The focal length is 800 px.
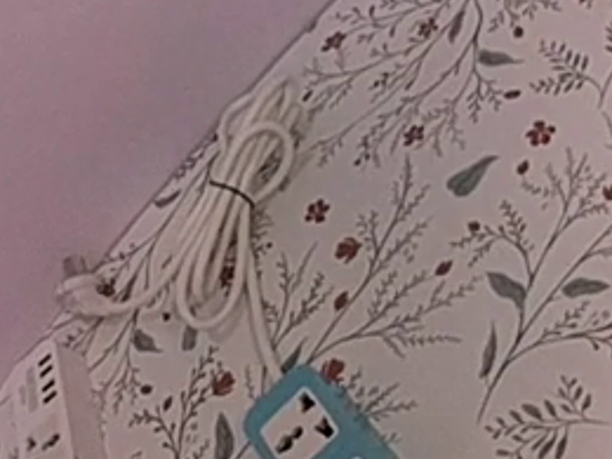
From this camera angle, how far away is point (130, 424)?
0.487 metres

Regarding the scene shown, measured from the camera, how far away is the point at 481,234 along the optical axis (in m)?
0.415

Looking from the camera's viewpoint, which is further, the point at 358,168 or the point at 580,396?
the point at 358,168

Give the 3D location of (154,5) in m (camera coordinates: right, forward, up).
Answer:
(-0.103, 0.521, 0.150)

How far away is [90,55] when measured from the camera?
512mm

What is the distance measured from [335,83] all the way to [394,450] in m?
0.264

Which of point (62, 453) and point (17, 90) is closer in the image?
point (62, 453)

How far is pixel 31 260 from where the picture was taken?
0.552 metres

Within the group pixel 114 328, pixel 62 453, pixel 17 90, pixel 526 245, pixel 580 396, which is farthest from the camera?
pixel 114 328

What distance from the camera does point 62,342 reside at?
22.27 inches

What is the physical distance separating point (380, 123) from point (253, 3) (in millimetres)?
143

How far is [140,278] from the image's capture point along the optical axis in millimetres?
551

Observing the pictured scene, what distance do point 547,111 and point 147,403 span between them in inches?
11.67

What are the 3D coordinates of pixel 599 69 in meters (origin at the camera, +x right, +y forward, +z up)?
(0.163, 0.427, 0.092)

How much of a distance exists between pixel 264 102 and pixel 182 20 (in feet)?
0.281

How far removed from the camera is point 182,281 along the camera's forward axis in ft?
1.688

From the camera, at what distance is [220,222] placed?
19.75 inches

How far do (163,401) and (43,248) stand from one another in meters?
0.155

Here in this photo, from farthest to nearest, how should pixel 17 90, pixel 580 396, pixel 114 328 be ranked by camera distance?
pixel 114 328, pixel 17 90, pixel 580 396

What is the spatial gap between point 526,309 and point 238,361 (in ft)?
0.569

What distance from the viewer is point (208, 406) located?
1.507ft

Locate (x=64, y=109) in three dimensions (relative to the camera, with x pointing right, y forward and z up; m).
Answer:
(-0.161, 0.518, 0.080)
